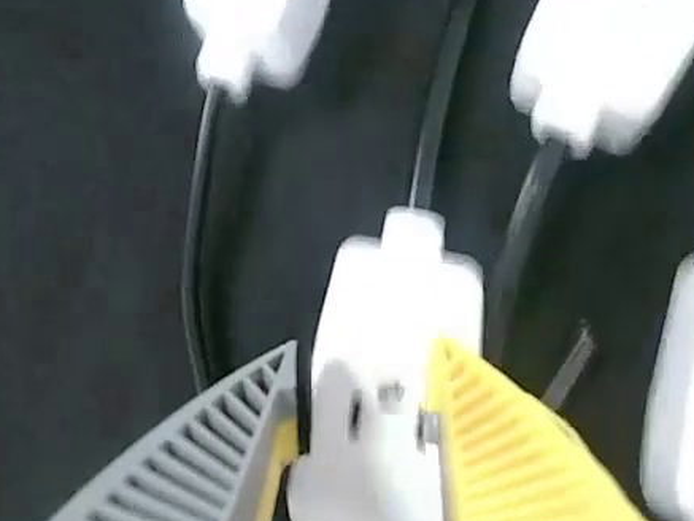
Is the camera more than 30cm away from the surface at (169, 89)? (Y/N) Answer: N.
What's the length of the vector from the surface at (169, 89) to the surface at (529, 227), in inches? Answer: Roughly 3.2in in a straight line.
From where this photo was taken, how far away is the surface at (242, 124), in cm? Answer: Somewhere near 15.3cm.
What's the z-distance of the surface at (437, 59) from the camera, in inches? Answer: It's roughly 6.1in from the lens.
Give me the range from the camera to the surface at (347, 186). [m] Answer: 0.149m, roughly.
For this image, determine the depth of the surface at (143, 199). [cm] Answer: 14.9cm from the camera.
